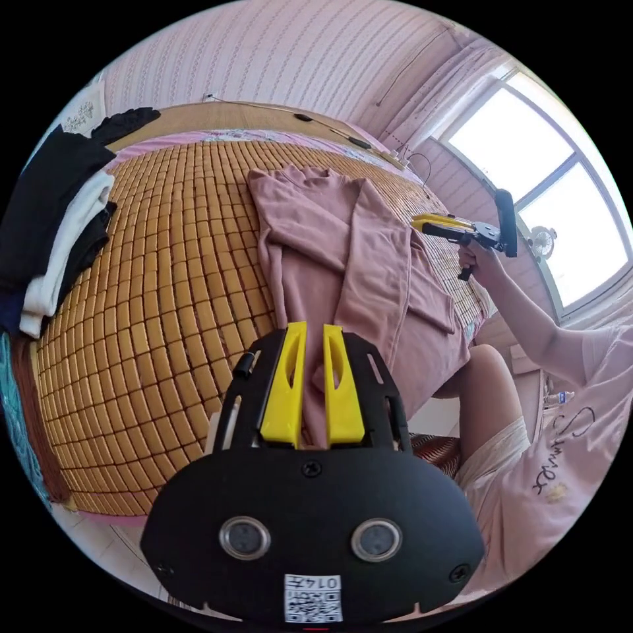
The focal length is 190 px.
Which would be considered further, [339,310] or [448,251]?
[448,251]

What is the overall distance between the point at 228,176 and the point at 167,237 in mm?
254

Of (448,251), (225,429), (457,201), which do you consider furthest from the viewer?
(457,201)

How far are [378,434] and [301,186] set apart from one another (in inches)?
21.77

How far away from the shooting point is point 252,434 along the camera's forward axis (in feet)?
0.192

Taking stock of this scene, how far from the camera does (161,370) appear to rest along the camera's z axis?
0.632 ft

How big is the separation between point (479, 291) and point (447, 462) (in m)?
0.709

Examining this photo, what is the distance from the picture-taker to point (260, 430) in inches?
2.42

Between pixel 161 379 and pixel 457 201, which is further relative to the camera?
pixel 457 201

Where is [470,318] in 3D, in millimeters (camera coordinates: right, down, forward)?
(572, -17, 570)

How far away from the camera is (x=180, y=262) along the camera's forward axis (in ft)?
0.822

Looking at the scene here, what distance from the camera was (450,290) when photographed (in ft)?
1.845

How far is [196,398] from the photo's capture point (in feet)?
0.661

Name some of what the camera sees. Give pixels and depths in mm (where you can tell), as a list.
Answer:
- bamboo mat [165,264]: 238 mm
- pink long sleeve [330,250]: 350 mm
- bright window [547,171]

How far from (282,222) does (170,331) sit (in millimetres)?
270

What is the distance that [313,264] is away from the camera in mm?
337

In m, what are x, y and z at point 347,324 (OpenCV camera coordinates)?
(0.049, 0.003, 0.327)

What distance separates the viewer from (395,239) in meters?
0.456
